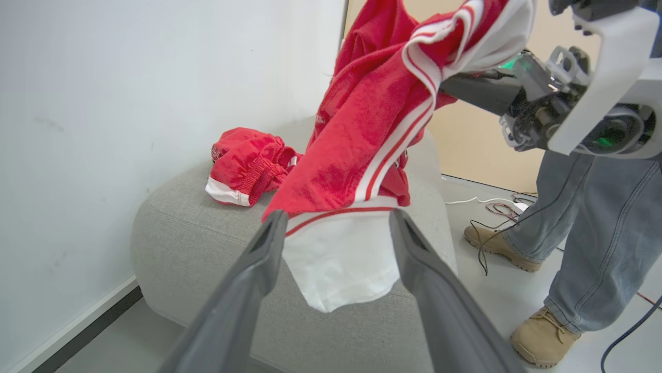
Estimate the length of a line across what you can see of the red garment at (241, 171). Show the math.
Physical size ≈ 14.1 cm
Endpoints: (218, 201), (270, 134)
Size in pixels = √((270 - 218)² + (201 - 134)²) = 85 px
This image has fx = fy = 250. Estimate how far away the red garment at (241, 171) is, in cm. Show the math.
Distance from the camera = focal length · physical size / size in pixels = 250 · 14.1 / 85 = 41.5 cm
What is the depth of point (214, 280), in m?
0.379
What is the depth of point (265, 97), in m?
0.915
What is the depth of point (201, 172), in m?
0.483
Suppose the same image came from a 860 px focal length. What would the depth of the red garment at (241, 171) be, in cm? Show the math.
Distance from the camera = focal length · physical size / size in pixels = 860 · 14.1 / 85 = 142.7 cm
